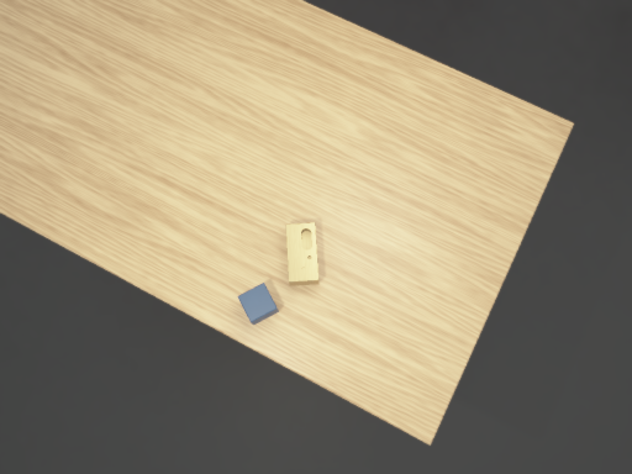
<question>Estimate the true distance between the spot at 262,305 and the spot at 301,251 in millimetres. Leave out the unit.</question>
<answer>97</answer>
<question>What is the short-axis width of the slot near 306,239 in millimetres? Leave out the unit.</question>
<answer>15</answer>
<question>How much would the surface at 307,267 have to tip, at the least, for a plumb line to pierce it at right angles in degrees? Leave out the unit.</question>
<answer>1</answer>
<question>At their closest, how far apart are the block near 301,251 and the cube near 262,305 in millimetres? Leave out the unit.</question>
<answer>31</answer>
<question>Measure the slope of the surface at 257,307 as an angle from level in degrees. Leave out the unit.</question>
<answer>0</answer>
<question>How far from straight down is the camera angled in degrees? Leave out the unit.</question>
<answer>14</answer>
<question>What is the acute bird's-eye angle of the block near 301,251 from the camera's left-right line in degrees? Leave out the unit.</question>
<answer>86</answer>
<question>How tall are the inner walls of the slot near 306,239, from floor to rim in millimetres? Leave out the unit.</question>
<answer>14</answer>
